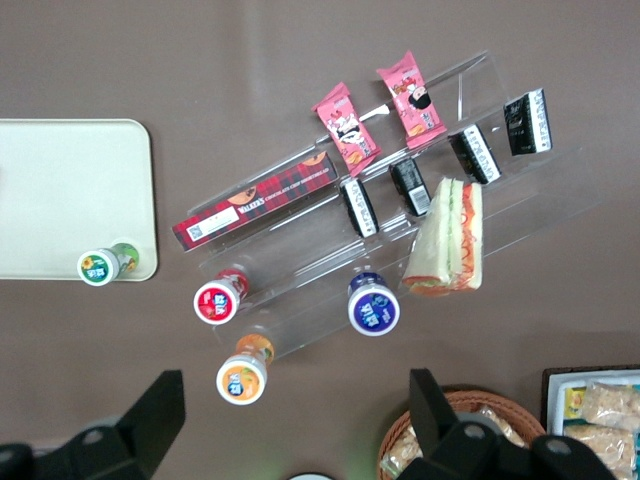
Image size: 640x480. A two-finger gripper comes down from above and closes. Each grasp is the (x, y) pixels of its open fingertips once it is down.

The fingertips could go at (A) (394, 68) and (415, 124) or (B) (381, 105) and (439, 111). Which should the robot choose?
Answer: B

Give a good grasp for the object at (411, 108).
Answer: [[380, 111], [438, 100]]

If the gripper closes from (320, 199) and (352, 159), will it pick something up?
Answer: No

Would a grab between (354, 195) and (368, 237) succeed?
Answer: No

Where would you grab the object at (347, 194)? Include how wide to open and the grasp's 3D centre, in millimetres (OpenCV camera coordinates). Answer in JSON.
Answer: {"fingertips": [[340, 213], [376, 199]], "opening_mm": 52, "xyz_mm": [45, -45, 515]}

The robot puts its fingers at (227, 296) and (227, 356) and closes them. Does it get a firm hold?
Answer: No

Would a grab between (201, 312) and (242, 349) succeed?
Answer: No

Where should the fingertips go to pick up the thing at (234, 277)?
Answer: [[201, 277], [243, 316]]

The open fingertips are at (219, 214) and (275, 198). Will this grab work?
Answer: No

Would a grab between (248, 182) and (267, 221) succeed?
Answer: Yes

